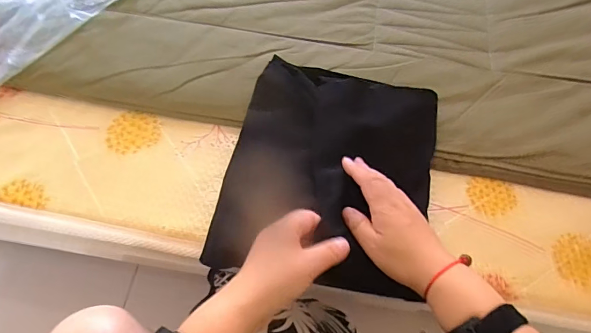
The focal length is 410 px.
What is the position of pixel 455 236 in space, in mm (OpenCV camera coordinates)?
(184, 80, 476)

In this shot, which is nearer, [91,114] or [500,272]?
[500,272]

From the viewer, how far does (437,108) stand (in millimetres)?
549

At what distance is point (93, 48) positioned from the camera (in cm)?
57.3

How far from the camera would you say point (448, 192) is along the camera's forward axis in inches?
19.86

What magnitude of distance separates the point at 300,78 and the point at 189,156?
17.0 centimetres

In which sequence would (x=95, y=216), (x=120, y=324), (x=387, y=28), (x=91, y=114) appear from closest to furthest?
(x=120, y=324) → (x=95, y=216) → (x=91, y=114) → (x=387, y=28)

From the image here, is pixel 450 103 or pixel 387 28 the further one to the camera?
pixel 387 28

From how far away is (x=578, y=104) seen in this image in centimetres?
56.0

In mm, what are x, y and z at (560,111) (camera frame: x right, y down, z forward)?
(358, -74, 557)

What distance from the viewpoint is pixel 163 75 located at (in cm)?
55.9

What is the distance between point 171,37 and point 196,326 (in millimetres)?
421

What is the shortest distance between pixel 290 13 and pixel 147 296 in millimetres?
628

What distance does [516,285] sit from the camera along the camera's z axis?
45.5 centimetres

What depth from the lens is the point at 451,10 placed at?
63.9 cm

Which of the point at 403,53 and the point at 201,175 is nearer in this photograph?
the point at 201,175

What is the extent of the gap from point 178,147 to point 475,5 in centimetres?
50.6

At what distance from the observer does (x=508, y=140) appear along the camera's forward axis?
0.546m

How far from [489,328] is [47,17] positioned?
657 mm

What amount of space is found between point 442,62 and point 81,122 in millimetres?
493

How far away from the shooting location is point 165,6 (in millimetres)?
618

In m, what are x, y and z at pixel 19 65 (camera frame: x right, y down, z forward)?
(-0.369, -0.135, 0.551)

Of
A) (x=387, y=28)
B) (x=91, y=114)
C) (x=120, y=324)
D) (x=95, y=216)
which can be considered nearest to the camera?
(x=120, y=324)
